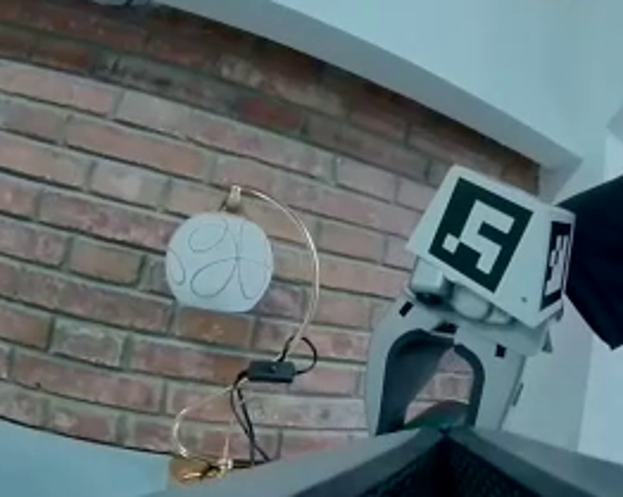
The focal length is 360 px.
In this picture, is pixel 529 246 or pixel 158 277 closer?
pixel 529 246

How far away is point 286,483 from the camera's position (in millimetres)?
83

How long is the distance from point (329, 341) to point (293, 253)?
15.6 centimetres

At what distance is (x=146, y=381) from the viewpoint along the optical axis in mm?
542

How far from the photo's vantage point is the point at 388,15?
1.727 feet

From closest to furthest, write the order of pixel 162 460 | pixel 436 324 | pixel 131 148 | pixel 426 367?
1. pixel 436 324
2. pixel 426 367
3. pixel 162 460
4. pixel 131 148

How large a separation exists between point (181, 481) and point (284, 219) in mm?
399

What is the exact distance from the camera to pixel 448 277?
0.20m

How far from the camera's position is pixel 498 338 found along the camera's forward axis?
0.642ft

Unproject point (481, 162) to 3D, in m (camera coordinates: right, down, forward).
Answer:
(0.350, -0.190, 0.694)

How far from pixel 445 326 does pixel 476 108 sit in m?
0.51

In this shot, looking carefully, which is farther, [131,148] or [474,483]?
[131,148]

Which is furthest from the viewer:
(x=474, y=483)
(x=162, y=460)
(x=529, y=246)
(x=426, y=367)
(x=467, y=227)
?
(x=162, y=460)

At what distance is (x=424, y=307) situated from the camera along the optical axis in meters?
0.23

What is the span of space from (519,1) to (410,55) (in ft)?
1.21

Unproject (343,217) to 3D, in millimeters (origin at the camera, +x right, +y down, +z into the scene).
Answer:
(53, -53, 626)

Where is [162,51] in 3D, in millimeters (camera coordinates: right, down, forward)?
(-263, -319, 588)

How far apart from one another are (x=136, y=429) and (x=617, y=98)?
105.1 cm

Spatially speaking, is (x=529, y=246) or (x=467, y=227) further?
(x=467, y=227)

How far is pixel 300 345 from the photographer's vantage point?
59.1cm

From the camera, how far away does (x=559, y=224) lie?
0.16 m

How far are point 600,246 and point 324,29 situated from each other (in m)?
0.50

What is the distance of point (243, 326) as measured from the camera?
0.58m
